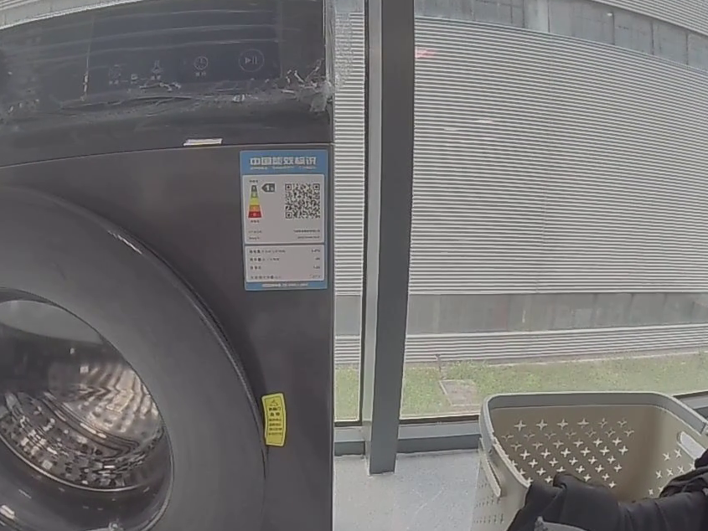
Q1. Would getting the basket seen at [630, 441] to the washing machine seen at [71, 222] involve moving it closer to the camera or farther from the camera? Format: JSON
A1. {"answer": "closer"}

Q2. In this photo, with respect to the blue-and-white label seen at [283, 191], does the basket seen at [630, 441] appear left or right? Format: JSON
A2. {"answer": "right"}

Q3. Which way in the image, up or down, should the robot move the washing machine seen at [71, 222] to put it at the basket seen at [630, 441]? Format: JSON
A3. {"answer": "down"}

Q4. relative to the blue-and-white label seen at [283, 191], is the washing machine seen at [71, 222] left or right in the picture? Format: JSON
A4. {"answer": "left"}

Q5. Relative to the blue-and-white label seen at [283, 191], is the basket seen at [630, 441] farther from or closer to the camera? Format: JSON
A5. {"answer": "farther"}

